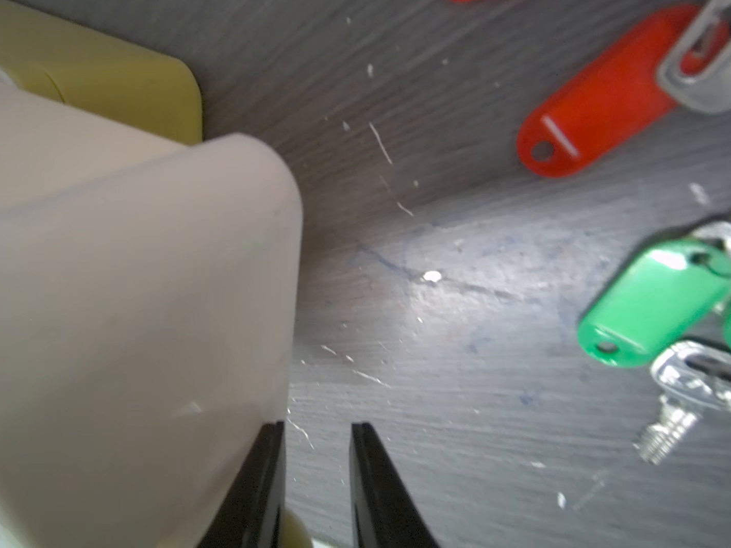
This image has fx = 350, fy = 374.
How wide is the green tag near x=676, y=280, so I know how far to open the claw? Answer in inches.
Approximately 1.0 inches
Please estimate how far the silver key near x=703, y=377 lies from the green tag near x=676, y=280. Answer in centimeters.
Approximately 3.6 centimeters
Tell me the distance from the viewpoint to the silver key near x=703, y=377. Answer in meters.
Approximately 0.111 meters
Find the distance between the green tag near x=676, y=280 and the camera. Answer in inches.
Approximately 4.0 inches
